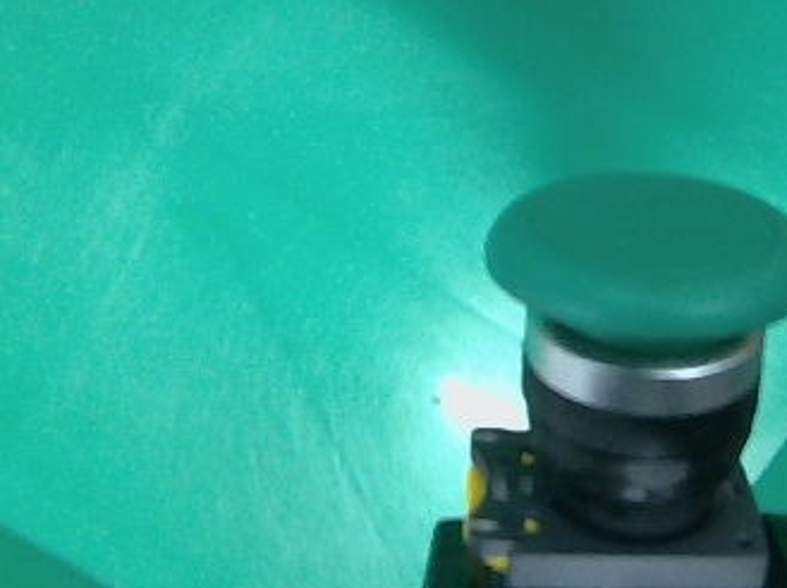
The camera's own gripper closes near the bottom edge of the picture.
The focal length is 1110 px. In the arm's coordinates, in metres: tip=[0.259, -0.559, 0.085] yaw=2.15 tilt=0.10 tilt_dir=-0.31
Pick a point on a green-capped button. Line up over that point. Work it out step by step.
Green-capped button: pixel (649, 261)
Going straight down, the gripper lands at: (622, 584)
Offset right in the picture ≈ 0.005 m
Offset up in the picture ≈ 0.051 m
Picture right, in the arm's axes = (cos(yaw), sin(yaw)) = (cos(2.15), sin(2.15)) = (-0.547, 0.837)
Picture up, in the arm's axes = (-sin(yaw), cos(yaw)) = (-0.837, -0.547)
Move = offset right × picture right + offset up × picture up = 0.005 × (-0.547, 0.837) + 0.051 × (-0.837, -0.547) = (-0.045, -0.024) m
New position = tip + move = (0.259, -0.559) + (-0.045, -0.024) = (0.214, -0.583) m
Distance to move = √((-0.045)² + (-0.024)²) = 0.051 m
Already lined up (within 0.02 m)? 0.051 ≥ 0.02, so no
